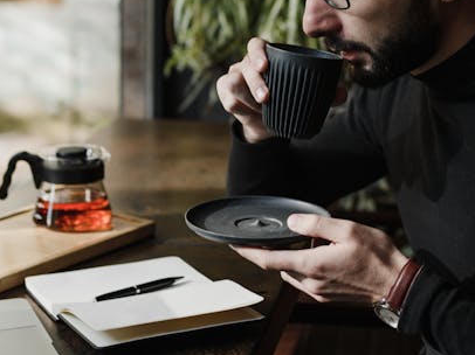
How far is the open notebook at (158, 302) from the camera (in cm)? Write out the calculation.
Opposite edges: (25, 281), (261, 317)
Real size across the view ≈ 29.7 cm
Size in pixels = sqrt((261 - 25)^2 + (317 - 281)^2) = 239 px
Focal length ≈ 1120 px
Depth = focal length * real size / size in pixels = 1120 * 29.7 / 239 = 139.2 cm
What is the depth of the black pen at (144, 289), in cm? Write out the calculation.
Opposite edges: (95, 301), (183, 278)
Real size across the view ≈ 11.8 cm
Size in pixels = sqrt((183 - 95)^2 + (301 - 278)^2) = 91 px
Depth = focal length * real size / size in pixels = 1120 * 11.8 / 91 = 145.2 cm
